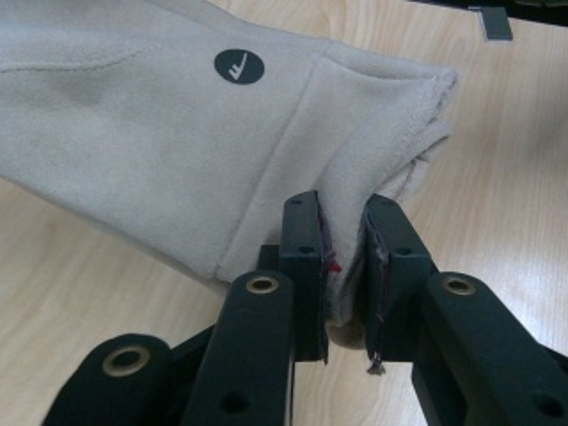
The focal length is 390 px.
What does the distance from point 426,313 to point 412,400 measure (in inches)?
5.95

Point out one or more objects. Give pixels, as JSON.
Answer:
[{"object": "round black logo", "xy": [240, 66]}]

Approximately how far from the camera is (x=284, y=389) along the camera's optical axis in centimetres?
5.0

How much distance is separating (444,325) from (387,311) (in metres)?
0.016

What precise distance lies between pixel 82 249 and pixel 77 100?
15.5 centimetres

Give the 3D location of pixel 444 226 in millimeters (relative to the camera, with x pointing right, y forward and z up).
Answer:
(102, 239, -8)

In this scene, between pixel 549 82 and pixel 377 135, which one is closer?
pixel 377 135

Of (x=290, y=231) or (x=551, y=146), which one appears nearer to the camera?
(x=290, y=231)

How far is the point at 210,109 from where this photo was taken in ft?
0.452

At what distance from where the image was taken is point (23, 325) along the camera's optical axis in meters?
0.237

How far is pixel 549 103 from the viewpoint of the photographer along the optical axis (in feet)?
0.912

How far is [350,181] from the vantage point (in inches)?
4.17

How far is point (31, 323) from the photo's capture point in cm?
23.7

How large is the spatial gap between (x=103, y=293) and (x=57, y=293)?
0.030m

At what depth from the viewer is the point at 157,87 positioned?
13.6 cm

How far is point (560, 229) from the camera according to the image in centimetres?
23.0

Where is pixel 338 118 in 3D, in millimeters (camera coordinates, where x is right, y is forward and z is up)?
(20, 139, 34)
